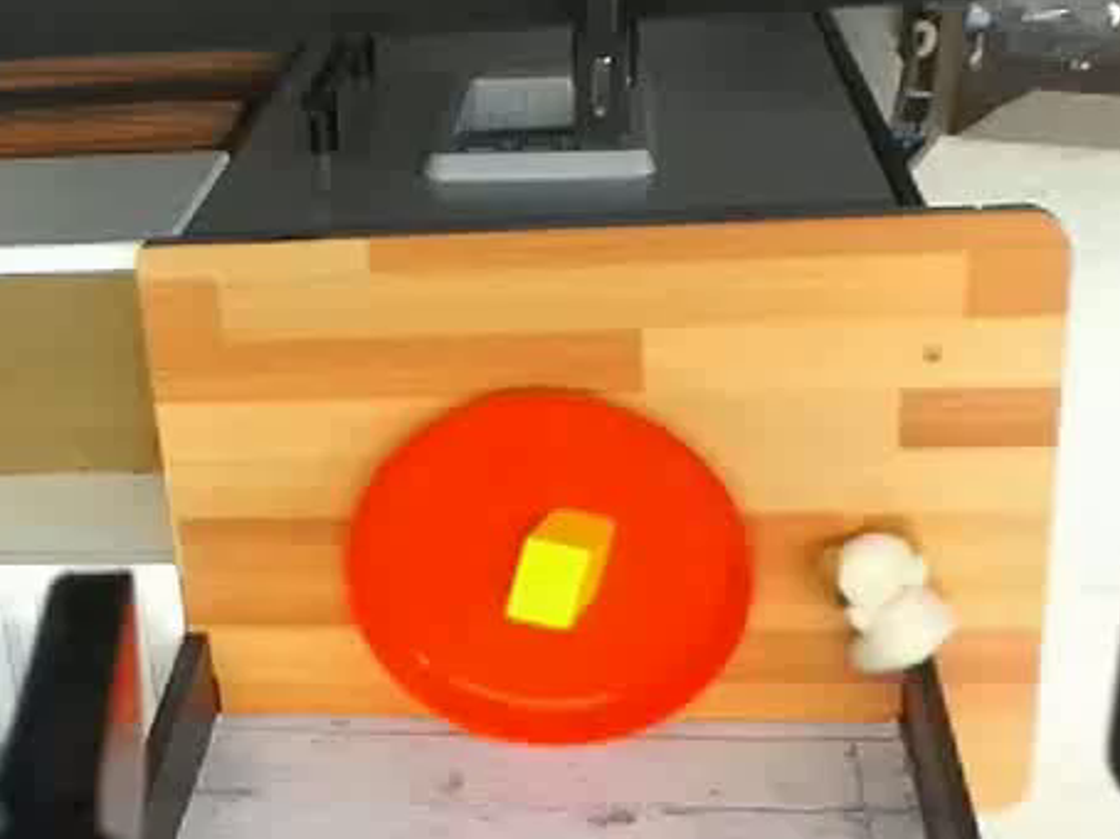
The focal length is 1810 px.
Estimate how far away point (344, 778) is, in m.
0.857
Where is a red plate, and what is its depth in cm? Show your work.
Pixel: (442, 563)
Opposite edges: (344, 566), (753, 566)
Size in the image = 753 − 344 = 409 px
True size ≈ 18.8 cm
Distance from the camera = focal length × true size / size in the image = 1810 × 18.8 / 409 = 83.2 cm
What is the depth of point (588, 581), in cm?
81.6
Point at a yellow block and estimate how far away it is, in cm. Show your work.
Pixel: (561, 566)
Opposite edges: (544, 628), (574, 511)
Size in the image = √((574 − 544)² + (628 − 511)²) = 121 px
True size ≈ 5.6 cm
Distance from the camera = focal length × true size / size in the image = 1810 × 5.6 / 121 = 83.8 cm
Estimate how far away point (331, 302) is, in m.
0.815
